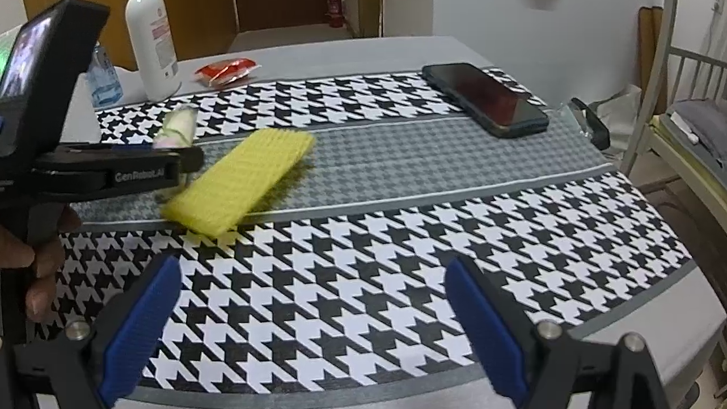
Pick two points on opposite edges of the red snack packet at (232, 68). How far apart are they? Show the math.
Actual size ≈ 7.0 cm
Opposite edges: (202, 81), (251, 60)
Size in pixels = √((251 - 202)² + (81 - 60)²) = 53 px
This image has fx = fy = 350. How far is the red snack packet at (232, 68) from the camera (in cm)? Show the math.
Distance = focal length · actual size / size in pixels = 350 · 7.0 / 53 = 46.2 cm
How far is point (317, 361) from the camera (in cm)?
14.8
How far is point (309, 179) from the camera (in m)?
0.267
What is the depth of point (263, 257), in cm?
20.7
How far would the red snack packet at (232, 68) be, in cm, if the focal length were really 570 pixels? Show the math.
Distance = focal length · actual size / size in pixels = 570 · 7.0 / 53 = 75.3 cm
